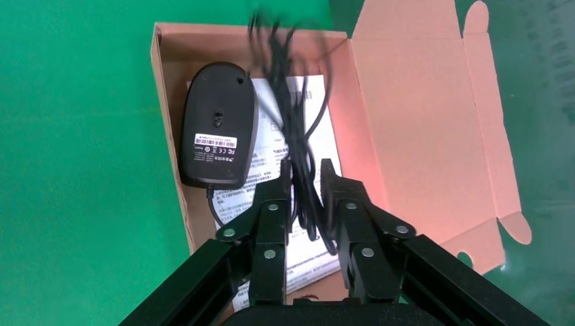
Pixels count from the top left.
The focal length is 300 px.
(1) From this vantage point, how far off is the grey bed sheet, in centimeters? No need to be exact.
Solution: grey bed sheet not found
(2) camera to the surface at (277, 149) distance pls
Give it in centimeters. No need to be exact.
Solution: 29
